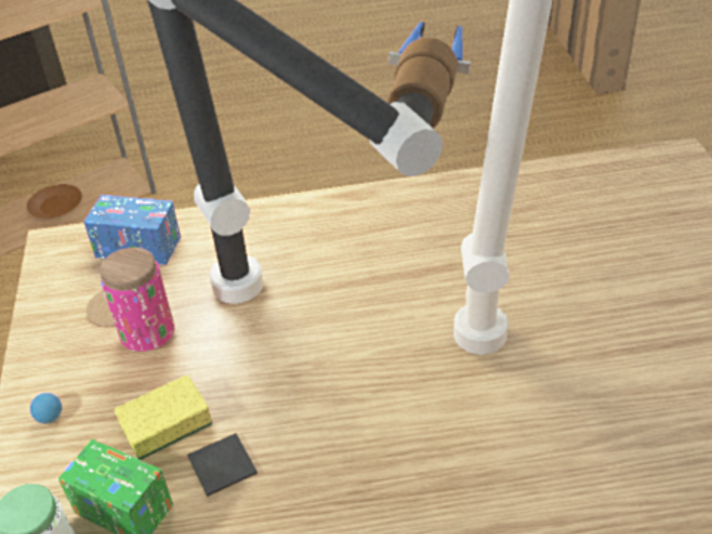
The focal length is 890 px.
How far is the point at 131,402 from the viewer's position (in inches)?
45.93

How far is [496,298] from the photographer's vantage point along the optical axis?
1205 mm

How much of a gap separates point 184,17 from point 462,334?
0.56m

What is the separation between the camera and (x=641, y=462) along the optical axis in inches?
43.58

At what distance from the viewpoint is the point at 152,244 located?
1.40 m

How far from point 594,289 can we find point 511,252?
0.14 m

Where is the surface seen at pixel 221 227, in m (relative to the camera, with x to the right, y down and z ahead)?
(-0.190, -0.056, 1.250)

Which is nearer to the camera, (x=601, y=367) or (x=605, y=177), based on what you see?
(x=601, y=367)

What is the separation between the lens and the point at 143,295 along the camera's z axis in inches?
47.71

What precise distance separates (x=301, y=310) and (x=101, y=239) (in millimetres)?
356

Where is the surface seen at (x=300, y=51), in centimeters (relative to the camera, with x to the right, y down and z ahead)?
(-6.4, -24.6, 101.1)

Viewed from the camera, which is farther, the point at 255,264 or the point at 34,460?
the point at 255,264

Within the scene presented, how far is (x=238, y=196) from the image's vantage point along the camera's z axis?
124.0 centimetres

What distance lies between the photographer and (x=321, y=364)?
1.25m

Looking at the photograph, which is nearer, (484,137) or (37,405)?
(37,405)

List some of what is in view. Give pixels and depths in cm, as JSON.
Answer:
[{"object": "ball", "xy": [45, 408], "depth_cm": 116.7}, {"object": "box", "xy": [132, 227], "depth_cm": 138.1}, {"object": "jar", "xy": [34, 531], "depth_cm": 96.0}]

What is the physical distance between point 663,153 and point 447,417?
2.310ft

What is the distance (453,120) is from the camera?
2863 millimetres
